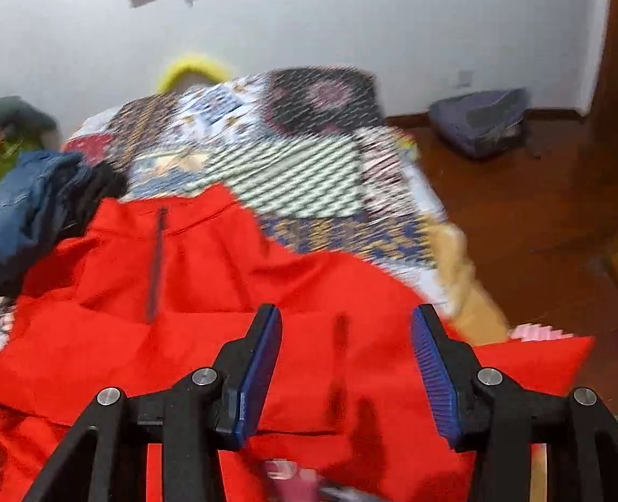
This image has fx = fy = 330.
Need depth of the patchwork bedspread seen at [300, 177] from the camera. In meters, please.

0.518 meters

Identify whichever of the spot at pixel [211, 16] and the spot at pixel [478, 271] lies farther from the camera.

the spot at pixel [211, 16]

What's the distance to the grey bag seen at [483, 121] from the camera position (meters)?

1.124 meters

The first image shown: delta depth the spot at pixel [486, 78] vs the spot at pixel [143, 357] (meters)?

1.000 meters

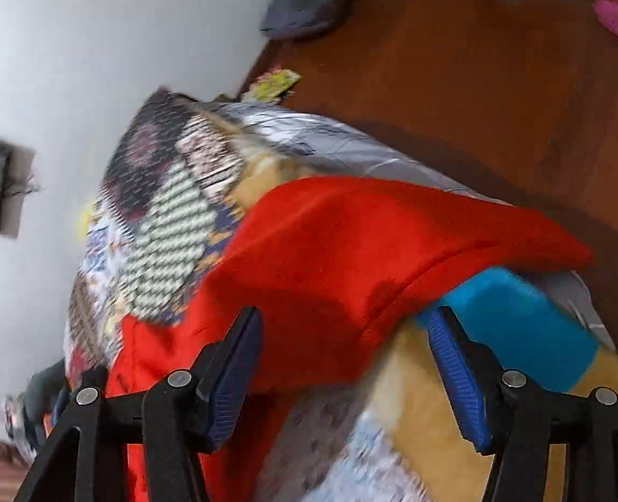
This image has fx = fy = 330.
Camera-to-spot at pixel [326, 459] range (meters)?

0.147 meters

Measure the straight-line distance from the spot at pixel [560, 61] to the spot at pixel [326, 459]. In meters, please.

0.852 meters

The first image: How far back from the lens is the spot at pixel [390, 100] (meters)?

1.397 meters

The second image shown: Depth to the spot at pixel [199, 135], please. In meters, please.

0.481 meters

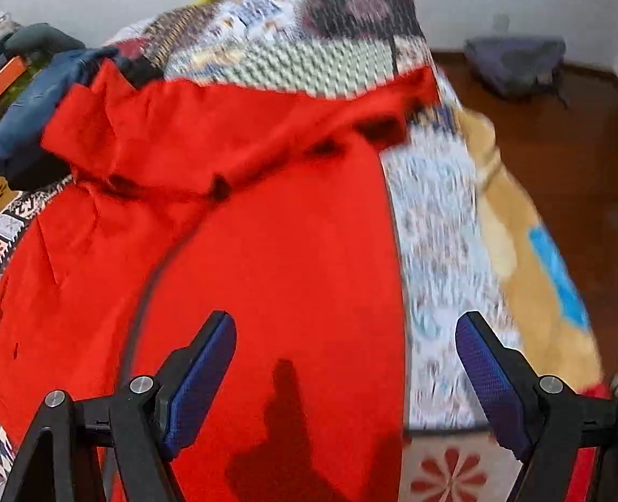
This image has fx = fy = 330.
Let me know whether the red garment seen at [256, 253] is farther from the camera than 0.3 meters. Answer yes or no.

no

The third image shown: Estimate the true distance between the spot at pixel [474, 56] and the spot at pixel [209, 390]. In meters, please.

1.449 meters

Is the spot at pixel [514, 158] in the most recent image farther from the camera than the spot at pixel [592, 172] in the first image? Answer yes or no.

no

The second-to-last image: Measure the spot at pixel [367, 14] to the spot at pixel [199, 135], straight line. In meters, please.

0.880 meters

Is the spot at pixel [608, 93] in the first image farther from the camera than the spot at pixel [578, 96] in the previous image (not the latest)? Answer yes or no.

yes

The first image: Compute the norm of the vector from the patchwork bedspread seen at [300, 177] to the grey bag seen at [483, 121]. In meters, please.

1.014 meters

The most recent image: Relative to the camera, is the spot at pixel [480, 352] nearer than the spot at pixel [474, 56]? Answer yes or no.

yes

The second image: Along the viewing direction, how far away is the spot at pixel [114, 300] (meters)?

0.565 meters

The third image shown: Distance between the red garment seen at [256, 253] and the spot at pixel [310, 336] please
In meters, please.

0.066 meters

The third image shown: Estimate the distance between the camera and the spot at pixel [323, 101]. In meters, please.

0.348 meters

